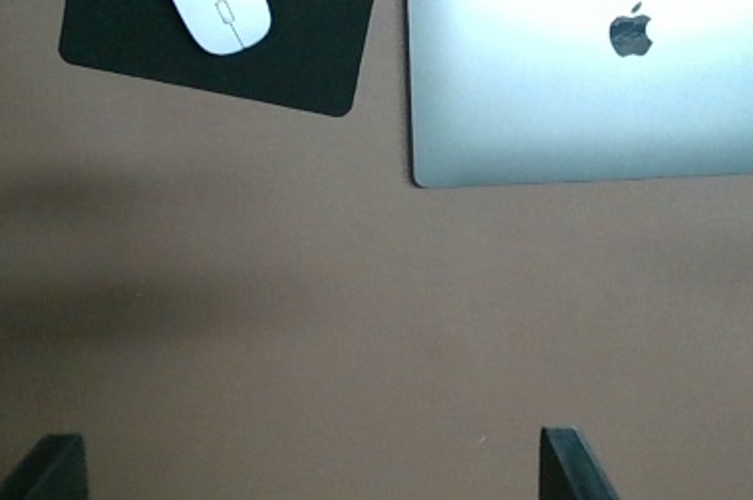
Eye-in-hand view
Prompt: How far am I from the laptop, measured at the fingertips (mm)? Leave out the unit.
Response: 435

